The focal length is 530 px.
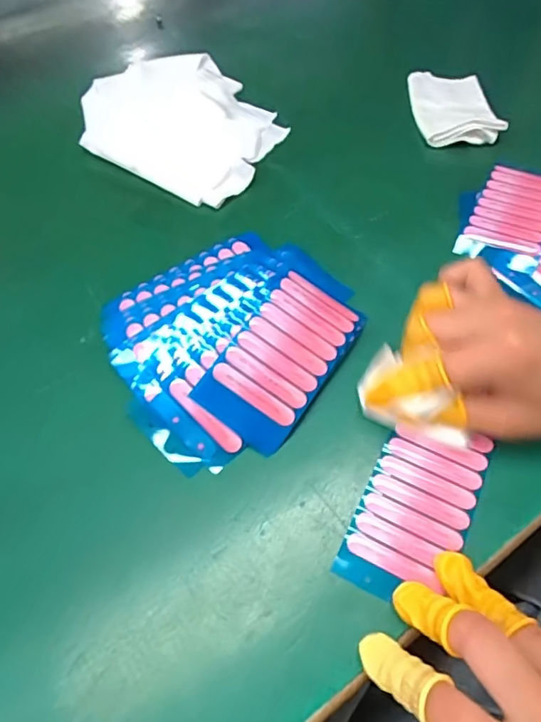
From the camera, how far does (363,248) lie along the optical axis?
0.373 m

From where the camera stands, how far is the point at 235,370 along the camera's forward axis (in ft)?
0.964

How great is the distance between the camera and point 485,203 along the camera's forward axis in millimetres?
390

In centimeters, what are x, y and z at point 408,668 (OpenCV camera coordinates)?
(5.7, 12.6, 21.8)

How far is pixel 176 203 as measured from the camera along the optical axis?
0.396 meters

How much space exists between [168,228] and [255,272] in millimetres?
87

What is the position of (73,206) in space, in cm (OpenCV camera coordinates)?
(-14.5, -11.4, 39.1)

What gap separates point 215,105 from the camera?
0.443 metres

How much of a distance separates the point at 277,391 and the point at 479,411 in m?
0.107

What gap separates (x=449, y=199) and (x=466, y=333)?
0.175 meters

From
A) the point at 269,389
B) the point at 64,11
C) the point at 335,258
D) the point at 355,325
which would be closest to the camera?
the point at 269,389

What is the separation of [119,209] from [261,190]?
0.106m

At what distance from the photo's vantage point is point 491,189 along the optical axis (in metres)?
0.398

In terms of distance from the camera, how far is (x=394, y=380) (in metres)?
0.288

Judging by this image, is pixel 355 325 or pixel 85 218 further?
pixel 85 218

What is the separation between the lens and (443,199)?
40.2 centimetres

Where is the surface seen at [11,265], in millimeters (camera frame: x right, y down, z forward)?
(-179, -66, 366)

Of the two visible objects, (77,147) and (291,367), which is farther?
(77,147)

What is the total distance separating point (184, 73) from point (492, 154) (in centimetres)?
26.8

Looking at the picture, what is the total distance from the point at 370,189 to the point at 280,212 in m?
0.079

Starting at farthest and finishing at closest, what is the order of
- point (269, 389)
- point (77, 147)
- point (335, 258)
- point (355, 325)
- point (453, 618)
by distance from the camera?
point (77, 147)
point (335, 258)
point (355, 325)
point (269, 389)
point (453, 618)

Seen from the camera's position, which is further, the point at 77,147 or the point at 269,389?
the point at 77,147

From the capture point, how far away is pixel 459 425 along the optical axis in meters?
0.288
